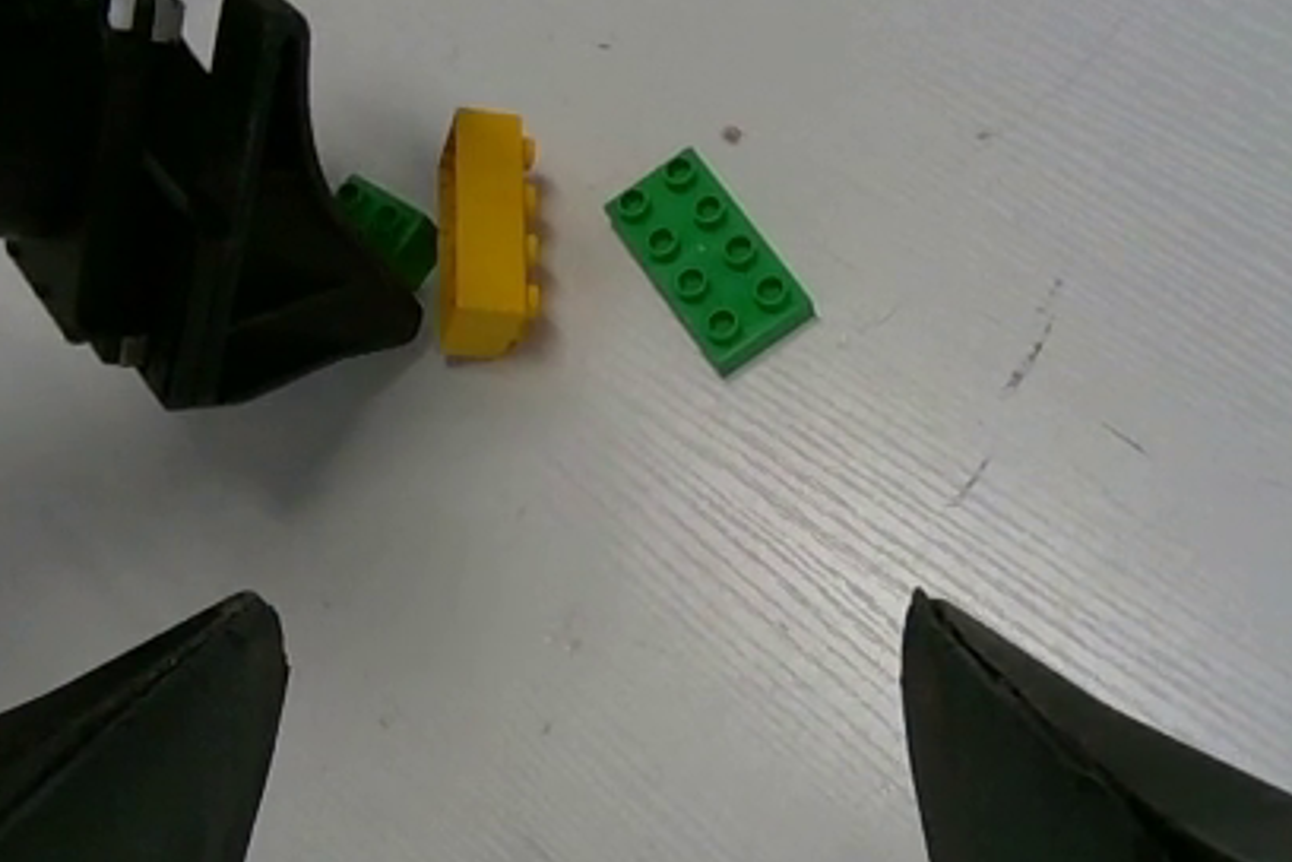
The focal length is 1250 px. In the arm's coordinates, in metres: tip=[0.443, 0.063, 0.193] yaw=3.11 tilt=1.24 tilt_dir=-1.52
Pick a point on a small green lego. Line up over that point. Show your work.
Small green lego: pixel (682, 223)
Where the gripper would land: (785, 788)
Error right in the image: about -0.023 m
Error up in the image: about 0.156 m
Image right, in the arm's axes = (cos(yaw), sin(yaw)) = (cos(3.11), sin(3.11)) = (-1.000, 0.032)
Image up, in the arm's axes = (-sin(yaw), cos(yaw)) = (-0.032, -1.000)
Move = error right * image right + error up * image up = -0.023 * (-1.000, 0.032) + 0.156 * (-0.032, -1.000) = (0.018, -0.157) m
Target = tip + move = (0.443, 0.063) + (0.018, -0.157) = (0.461, -0.094) m
Distance to move = sqrt(0.018^2 + (-0.157)^2) = 0.158 m
Lined up to begin with (within 0.02 m)? 0.158 >= 0.02, so no
